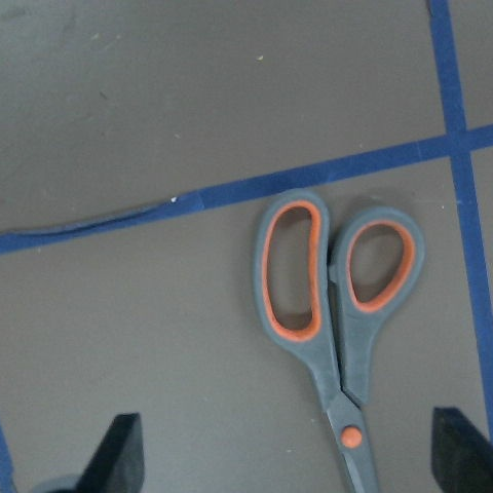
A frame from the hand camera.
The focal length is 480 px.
If this image were projected onto a see-through screen, is the scissors on the right or left for viewers behind the screen?
=> Left.
Someone directly in front of the camera, looking back at it, wants to face the scissors. Should they turn left or right?
=> Left.
